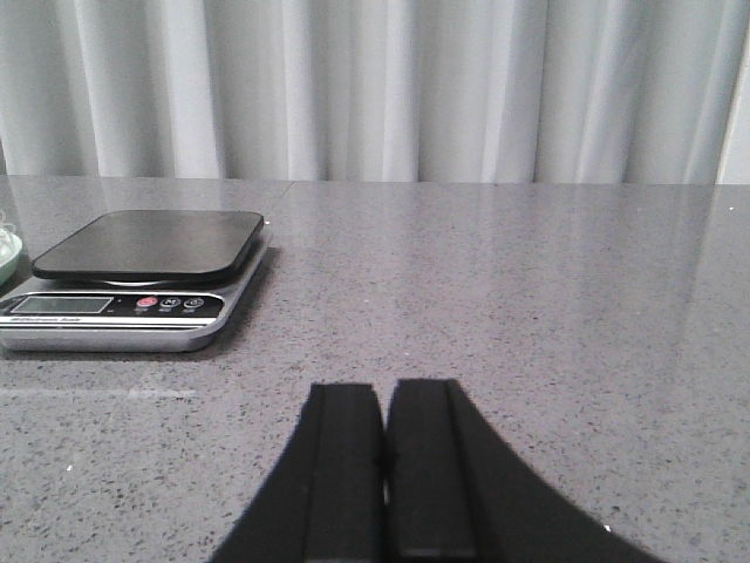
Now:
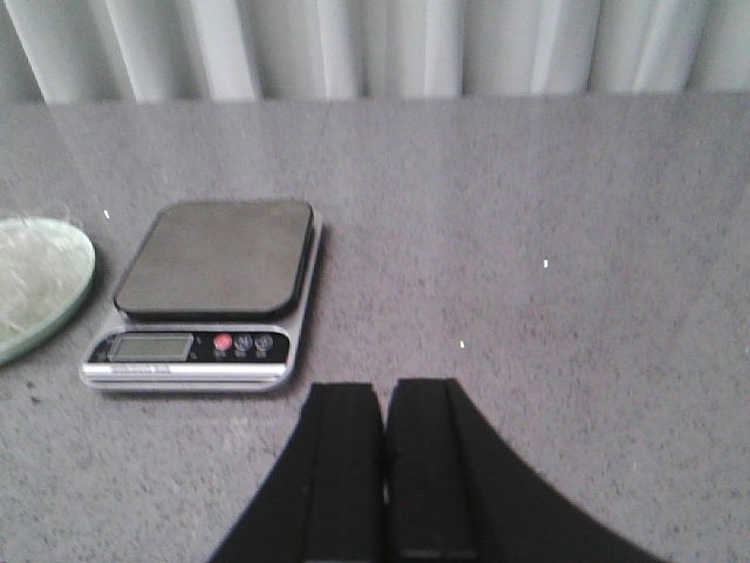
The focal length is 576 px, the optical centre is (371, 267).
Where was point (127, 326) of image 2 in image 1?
[41, 291]
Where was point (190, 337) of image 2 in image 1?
[110, 298]
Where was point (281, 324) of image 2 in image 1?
[216, 291]
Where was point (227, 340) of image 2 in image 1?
[152, 300]
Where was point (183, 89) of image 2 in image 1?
[149, 172]
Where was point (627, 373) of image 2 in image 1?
[593, 344]
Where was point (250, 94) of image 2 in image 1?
[215, 174]
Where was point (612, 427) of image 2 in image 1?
[581, 382]
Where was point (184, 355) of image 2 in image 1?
[99, 310]
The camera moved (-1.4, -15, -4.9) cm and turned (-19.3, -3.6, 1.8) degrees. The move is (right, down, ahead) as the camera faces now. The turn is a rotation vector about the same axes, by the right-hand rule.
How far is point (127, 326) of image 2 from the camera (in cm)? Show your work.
Same point in image 1: (41, 291)
Lens distortion: small
Corrected for the turn = (41, 291) rotated by (19.3, 3.6, -1.8) degrees = (73, 105)
Parallax in y = 105 - 326 = -221 px
Pixels from centre = 105 - 267 = -162 px
Depth = (focal length * move down - pixels from centre * move ahead) / parallax = (576 * (-15) - (-162) * (-4.9)) / (-221) = (-8640 - 793.8) / (-221) = -9433.8 / (-221) = 42.7 cm
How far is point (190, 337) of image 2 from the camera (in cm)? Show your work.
Same point in image 1: (110, 298)
Lens distortion: small
Corrected for the turn = (110, 298) rotated by (19.3, 3.6, -1.8) degrees = (142, 109)
Parallax in y = 109 - 337 = -228 px
Pixels from centre = 109 - 267 = -158 px
Depth = (focal length * move down - pixels from centre * move ahead) / parallax = (576 * (-15) - (-158) * (-4.9)) / (-228) = (-8640 - 774.2) / (-228) = -9414.2 / (-228) = 41.3 cm
